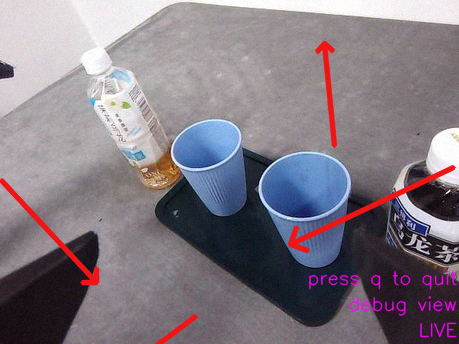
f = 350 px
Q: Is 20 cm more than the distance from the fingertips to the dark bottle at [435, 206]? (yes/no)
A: Yes
